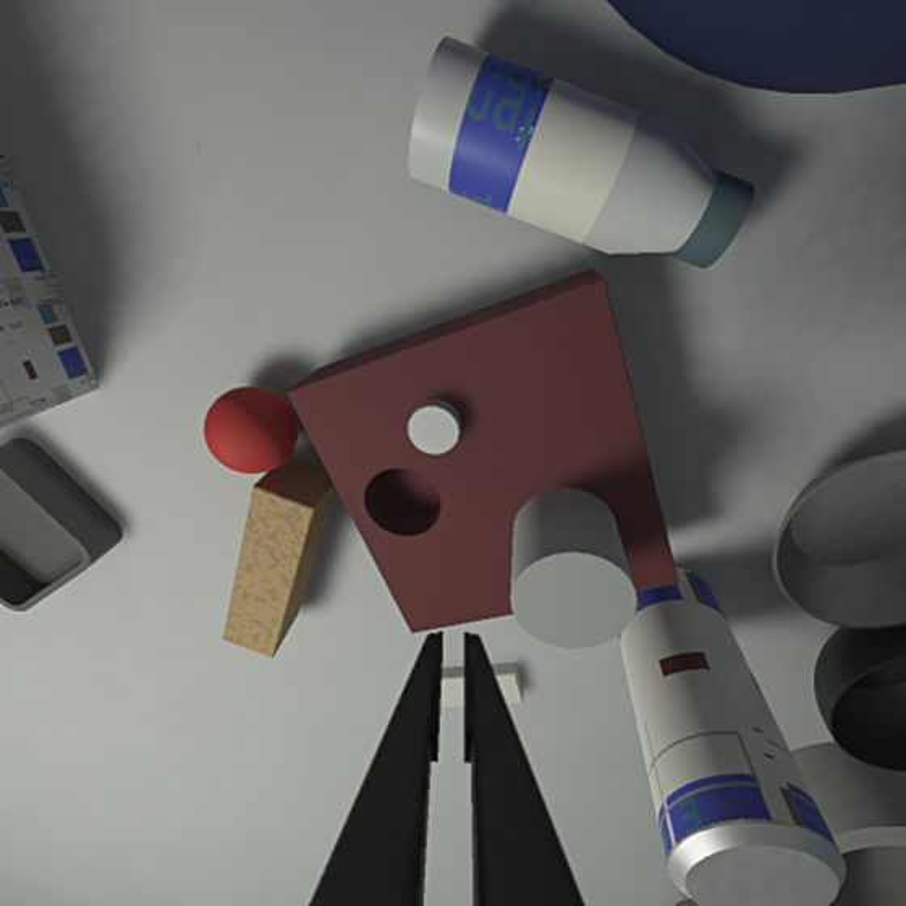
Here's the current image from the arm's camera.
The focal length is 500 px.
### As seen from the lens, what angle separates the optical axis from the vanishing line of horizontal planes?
64 deg

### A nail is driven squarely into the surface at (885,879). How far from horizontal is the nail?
0 deg

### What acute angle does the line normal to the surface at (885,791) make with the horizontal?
0 deg

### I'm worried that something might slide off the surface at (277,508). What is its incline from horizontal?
0 deg

